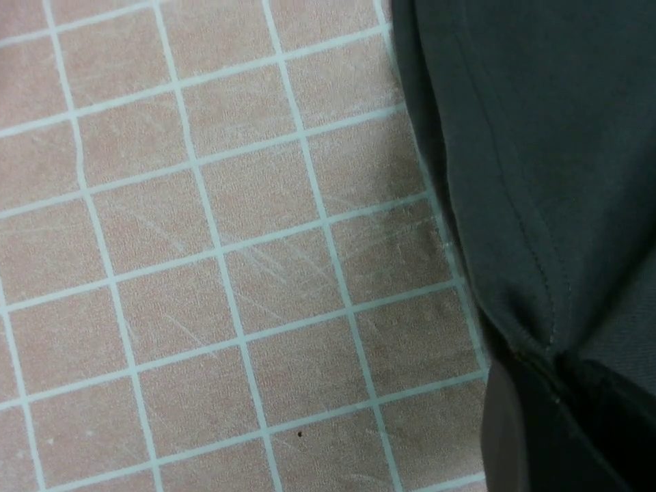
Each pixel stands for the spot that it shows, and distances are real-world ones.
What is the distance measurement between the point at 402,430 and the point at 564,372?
0.159 meters

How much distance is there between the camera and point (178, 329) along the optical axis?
0.866 ft

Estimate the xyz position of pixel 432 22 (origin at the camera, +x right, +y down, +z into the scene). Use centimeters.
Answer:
(4.6, -9.8, 27.5)

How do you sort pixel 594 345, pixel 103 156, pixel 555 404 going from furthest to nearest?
pixel 103 156
pixel 594 345
pixel 555 404

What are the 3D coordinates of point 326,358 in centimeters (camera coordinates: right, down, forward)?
(-0.1, 4.8, 26.3)

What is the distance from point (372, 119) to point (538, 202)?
78 mm

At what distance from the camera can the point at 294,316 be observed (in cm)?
26.4

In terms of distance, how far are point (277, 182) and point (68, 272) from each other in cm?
9.9

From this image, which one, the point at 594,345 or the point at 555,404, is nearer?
the point at 555,404

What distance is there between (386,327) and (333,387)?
0.111ft

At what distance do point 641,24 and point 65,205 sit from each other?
0.258m

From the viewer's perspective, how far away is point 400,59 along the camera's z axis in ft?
0.900

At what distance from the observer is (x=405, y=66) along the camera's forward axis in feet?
0.898

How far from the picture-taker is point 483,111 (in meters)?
0.260

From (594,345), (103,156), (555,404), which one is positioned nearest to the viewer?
(555,404)

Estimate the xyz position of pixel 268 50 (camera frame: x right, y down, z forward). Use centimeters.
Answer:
(-2.7, -8.7, 27.6)

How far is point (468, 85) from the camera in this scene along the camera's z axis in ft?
0.860

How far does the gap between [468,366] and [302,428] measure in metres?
0.075

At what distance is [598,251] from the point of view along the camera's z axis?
0.803 ft

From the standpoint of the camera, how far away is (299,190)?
0.883 feet

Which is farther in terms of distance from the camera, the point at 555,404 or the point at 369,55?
the point at 369,55

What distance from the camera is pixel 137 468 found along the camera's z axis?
0.258 m
